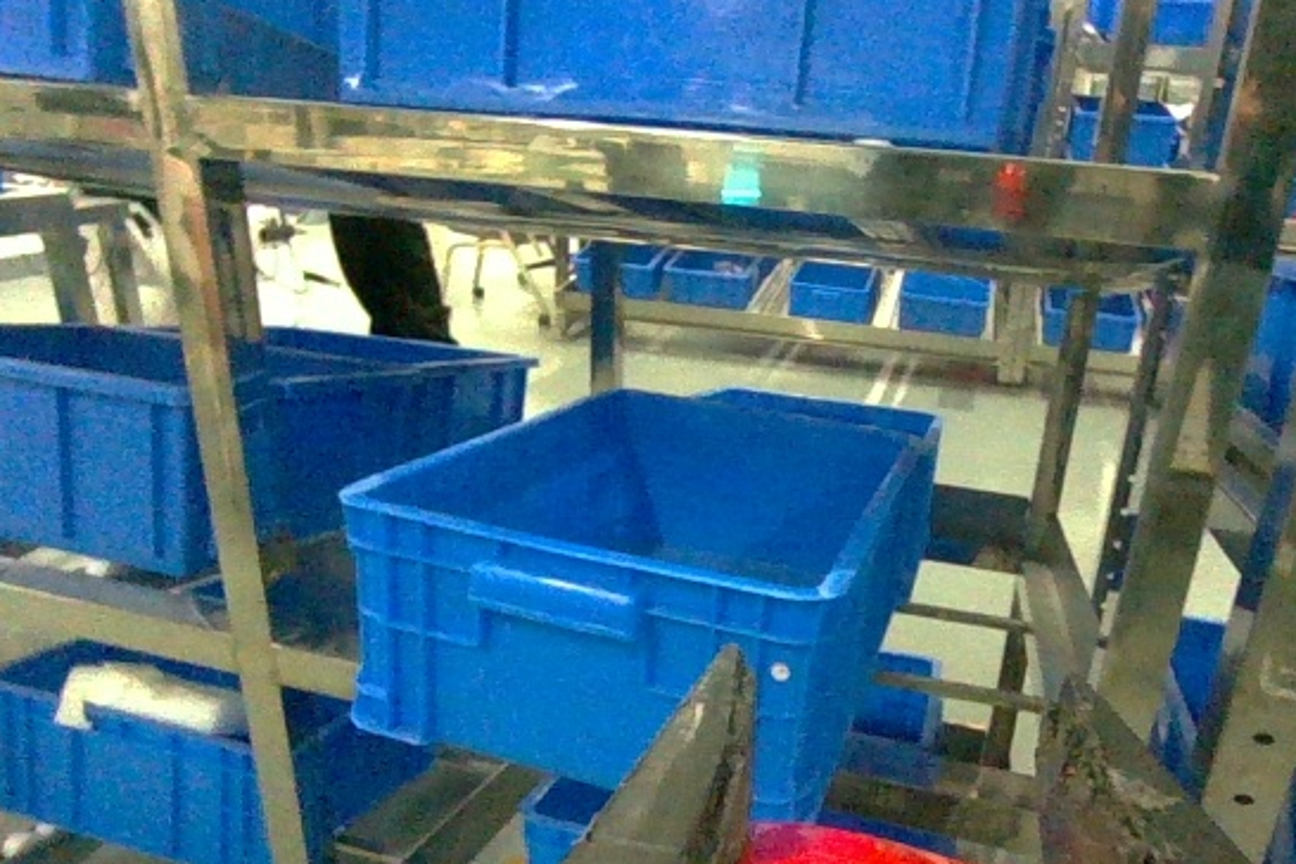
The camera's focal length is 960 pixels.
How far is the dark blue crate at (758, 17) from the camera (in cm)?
60.9
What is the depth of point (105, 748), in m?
1.04
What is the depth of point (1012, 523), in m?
1.29
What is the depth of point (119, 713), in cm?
102.6
